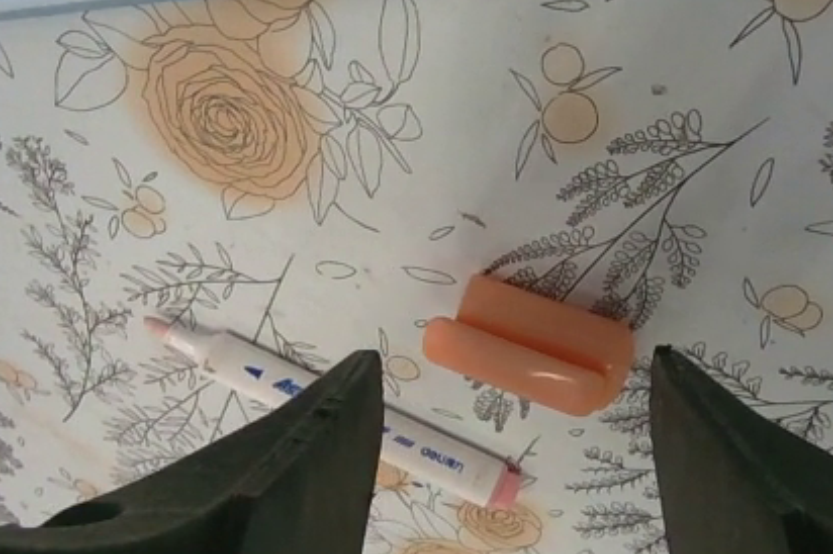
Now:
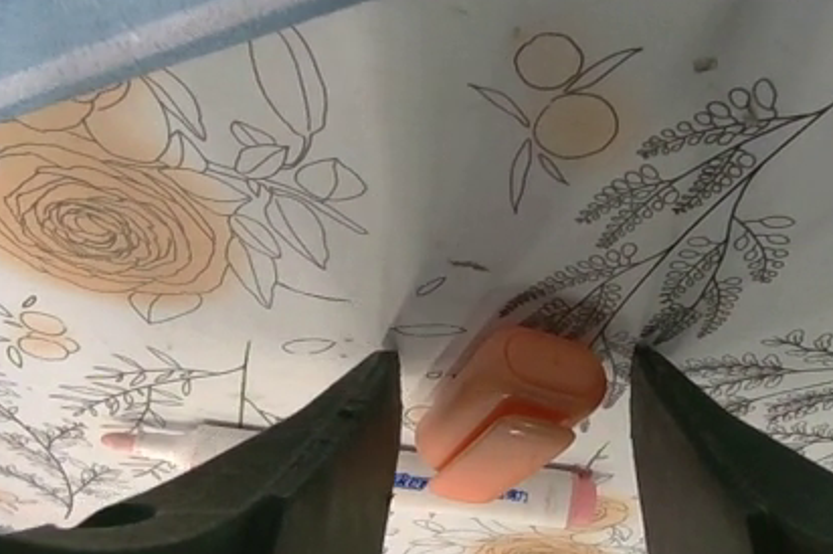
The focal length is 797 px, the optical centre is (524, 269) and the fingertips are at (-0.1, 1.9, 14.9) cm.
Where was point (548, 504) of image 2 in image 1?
[473, 504]
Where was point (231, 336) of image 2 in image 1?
[282, 246]
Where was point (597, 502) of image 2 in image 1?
[515, 512]
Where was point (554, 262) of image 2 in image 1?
[533, 231]
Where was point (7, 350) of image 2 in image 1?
[110, 219]
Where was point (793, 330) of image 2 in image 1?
[698, 342]
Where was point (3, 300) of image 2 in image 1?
[132, 170]
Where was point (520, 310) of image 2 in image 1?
[500, 271]
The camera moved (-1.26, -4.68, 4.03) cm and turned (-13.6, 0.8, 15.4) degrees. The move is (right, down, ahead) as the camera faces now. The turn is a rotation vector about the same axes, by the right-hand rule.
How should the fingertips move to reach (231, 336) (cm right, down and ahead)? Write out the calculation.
Match in image 1: (282, 246)
Lens distortion: small
With the camera's turn undone = (282, 246) rotated by (13.6, -0.8, -15.4) degrees = (240, 124)
Shift in y = 124 - 336 = -212 px
Pixels from centre = 124 - 269 = -145 px
Depth = (focal length × move down - pixels from centre × move ahead) / shift = (797 × (-4.68) - (-145) × 4.03) / (-212) = (-3729.96 - (-584.35)) / (-212) = -3145.61 / (-212) = 14.8 cm
Right of the camera = (x - centre x) × depth / focal length = (231 - 524) × 14.8 / 797 = -5.4 cm
Down from the camera = (y - centre y) × depth / focal length = (336 - 269) × 14.8 / 797 = 1.2 cm
From the fingertips = (right, down, depth) - fingertips = (-5.4, 1.2, 14.8) - (-0.1, 1.9, 14.9) = (-5.3, -0.7, -0.1) cm
Would the fingertips close on that exact spot? no
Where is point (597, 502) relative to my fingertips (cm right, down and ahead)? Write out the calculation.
Match in image 1: (515, 512)
Lens distortion: small
With the camera's turn undone = (515, 512) rotated by (13.6, -0.8, -15.4) degrees = (542, 313)
Shift in y = 313 - 502 = -189 px
Pixels from centre = 313 - 269 = 44 px
Depth = (focal length × move down - pixels from centre × move ahead) / shift = (797 × (-4.68) - 44 × 4.03) / (-189) = (-3729.96 - 177.32) / (-189) = -3907.28 / (-189) = 20.7 cm
Right of the camera = (x - centre x) × depth / focal length = (597 - 524) × 20.7 / 797 = 1.9 cm
Down from the camera = (y - centre y) × depth / focal length = (502 - 269) × 20.7 / 797 = 6.1 cm
From the fingertips = (right, down, depth) - fingertips = (1.9, 6.1, 20.7) - (-0.1, 1.9, 14.9) = (2.0, 4.2, 5.8) cm
Would the fingertips close on that exact spot? no
